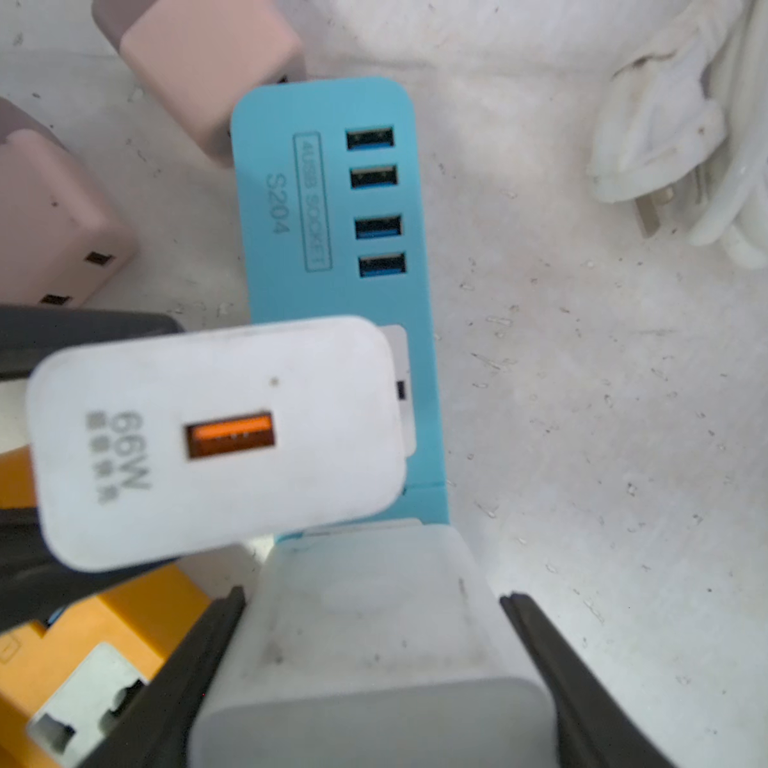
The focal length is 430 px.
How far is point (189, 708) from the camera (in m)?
0.068
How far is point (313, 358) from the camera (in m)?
0.062
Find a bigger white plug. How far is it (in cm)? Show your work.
Location: (203, 441)
Opposite edges: (33, 465), (401, 419)
Size in the image = √((401 - 33)² + (465 - 419)²) = 371 px
Real size ≈ 4.9 cm
Depth = focal length · real size / size in the image = 430 · 4.9 / 371 = 5.7 cm
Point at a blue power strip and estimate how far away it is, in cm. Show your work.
Location: (322, 137)
Opposite edges: (252, 313), (429, 297)
Size in the image = √((429 - 252)² + (313 - 297)²) = 178 px
Real size ≈ 4.8 cm
Depth = focal length · real size / size in the image = 430 · 4.8 / 178 = 11.6 cm
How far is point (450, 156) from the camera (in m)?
0.143
